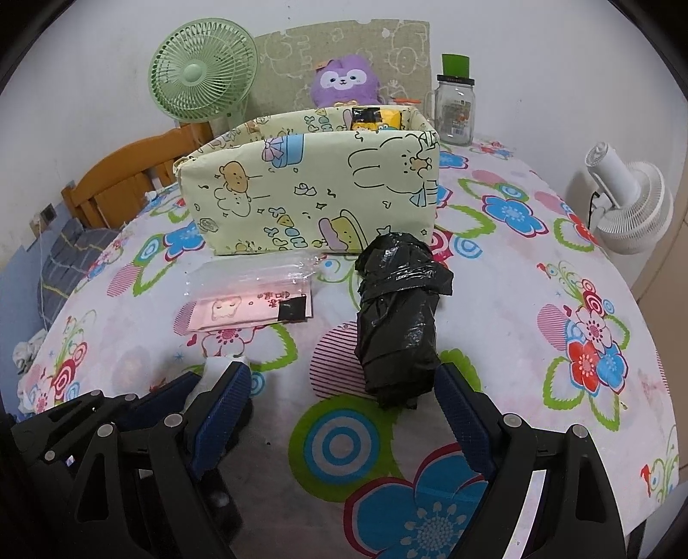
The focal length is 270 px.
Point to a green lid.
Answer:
[456, 66]

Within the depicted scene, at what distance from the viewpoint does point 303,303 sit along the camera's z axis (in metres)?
0.173

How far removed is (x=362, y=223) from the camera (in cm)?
18.0

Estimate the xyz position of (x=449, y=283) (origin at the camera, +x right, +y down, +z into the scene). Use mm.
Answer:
(59, -6, 137)

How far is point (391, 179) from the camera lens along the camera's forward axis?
15.3 centimetres

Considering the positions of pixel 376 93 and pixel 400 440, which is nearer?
pixel 400 440

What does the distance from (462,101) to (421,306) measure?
0.448 m

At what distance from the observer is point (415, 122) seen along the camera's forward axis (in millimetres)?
185

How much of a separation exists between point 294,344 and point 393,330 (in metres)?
0.064

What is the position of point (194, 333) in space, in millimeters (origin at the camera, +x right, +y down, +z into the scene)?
(-108, 28, 172)

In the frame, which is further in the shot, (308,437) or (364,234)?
(364,234)

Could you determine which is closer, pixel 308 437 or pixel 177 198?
pixel 308 437

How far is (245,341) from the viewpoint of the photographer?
0.164 m

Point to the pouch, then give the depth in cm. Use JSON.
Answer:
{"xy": [249, 296], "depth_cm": 17.8}

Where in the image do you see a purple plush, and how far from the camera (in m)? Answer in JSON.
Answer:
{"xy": [346, 84], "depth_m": 0.385}

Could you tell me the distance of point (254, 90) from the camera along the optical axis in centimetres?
47.6

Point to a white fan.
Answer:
[632,201]

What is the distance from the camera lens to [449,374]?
10.0 cm

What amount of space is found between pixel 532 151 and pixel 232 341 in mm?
756

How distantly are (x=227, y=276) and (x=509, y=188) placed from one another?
0.350 m

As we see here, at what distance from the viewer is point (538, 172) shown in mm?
510

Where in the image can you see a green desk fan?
(201, 79)
